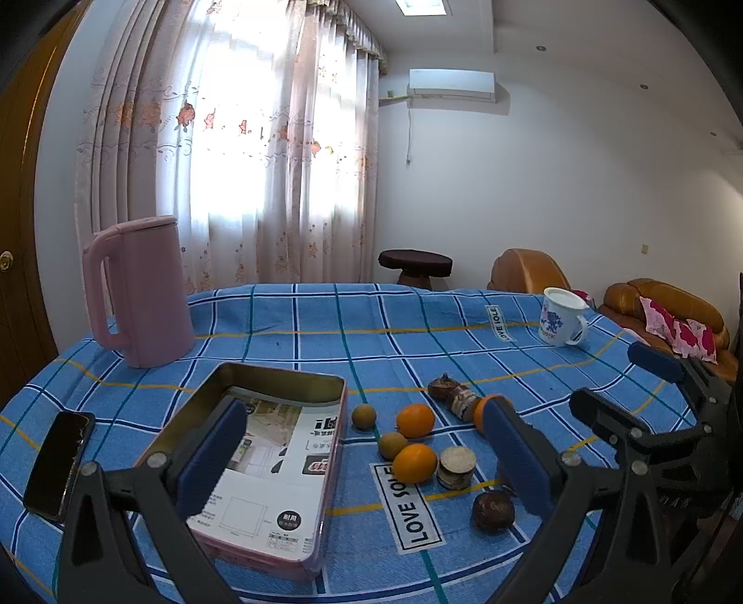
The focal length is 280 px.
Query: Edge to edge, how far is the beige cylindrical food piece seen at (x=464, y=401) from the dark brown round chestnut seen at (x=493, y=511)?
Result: 4.3 inches
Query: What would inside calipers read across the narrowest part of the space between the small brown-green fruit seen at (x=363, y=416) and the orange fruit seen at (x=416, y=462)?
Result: 2.4 inches
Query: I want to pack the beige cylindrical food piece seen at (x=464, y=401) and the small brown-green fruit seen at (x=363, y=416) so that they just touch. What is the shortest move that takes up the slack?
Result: 3.4 inches
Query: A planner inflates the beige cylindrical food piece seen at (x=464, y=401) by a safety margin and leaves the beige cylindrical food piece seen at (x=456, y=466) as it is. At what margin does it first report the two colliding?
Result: 2.5 inches
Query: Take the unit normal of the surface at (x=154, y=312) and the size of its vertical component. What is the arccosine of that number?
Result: 85°
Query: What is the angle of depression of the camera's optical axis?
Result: 20°
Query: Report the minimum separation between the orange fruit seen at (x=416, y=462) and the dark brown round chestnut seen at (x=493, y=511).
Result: 1.8 inches
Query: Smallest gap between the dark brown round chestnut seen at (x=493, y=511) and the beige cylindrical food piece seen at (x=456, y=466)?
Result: 0.8 inches
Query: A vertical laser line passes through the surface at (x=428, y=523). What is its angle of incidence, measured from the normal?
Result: 0°
